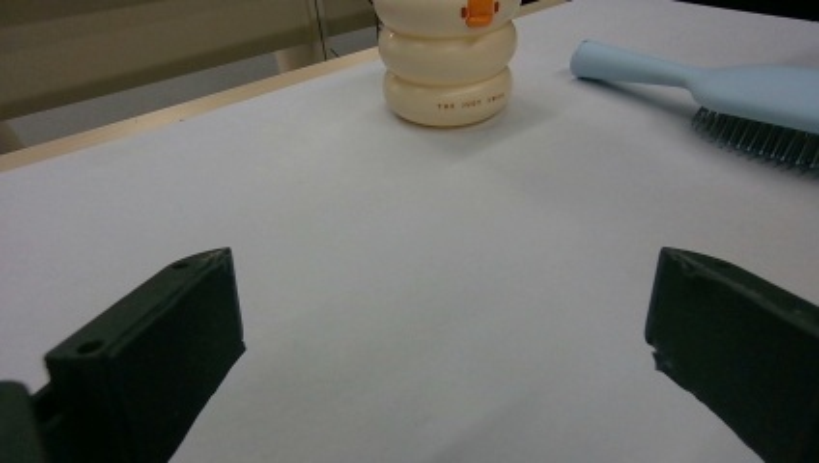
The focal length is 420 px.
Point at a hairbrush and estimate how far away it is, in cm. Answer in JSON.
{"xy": [713, 95], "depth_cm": 28.2}
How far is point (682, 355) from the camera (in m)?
0.077
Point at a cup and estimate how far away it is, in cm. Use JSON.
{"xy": [447, 62], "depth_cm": 28.8}
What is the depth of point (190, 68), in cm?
158.1
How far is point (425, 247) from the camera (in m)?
0.230
